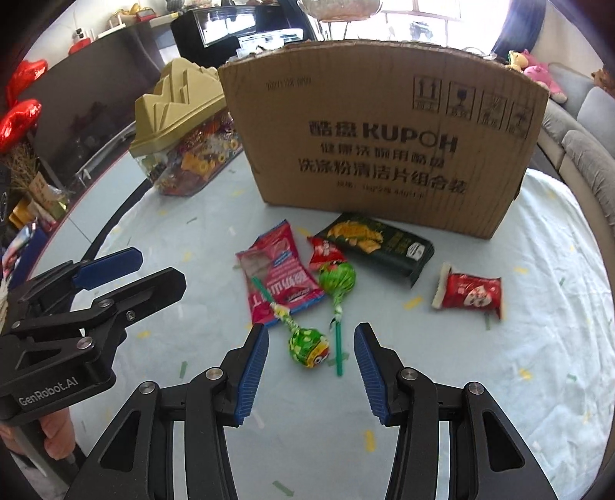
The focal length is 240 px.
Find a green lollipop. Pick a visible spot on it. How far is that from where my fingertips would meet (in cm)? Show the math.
Where the fingertips would meet: at (312, 330), depth ≈ 12.9 cm
Green lollipop: at (338, 276), depth ≈ 15.4 cm
Ahead = object depth - fingertip depth = 15.4 - 12.9 = 2.5 cm
Right of the fingertips ≈ 1.7 cm
Down from the fingertips ≈ -2.9 cm
Straight-line distance = sqrt(ahead^2 + right^2 + down^2) = sqrt(2.5^2 + 1.7^2 + (-2.9)^2) = 4.2 cm
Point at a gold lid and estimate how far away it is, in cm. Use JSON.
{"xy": [188, 94], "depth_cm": 22.2}
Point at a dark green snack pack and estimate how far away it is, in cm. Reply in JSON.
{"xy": [404, 252], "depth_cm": 15.8}
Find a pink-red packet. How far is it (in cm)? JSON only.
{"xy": [272, 259], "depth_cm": 17.9}
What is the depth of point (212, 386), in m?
0.068
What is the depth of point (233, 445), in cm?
11.5
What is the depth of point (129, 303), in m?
0.083
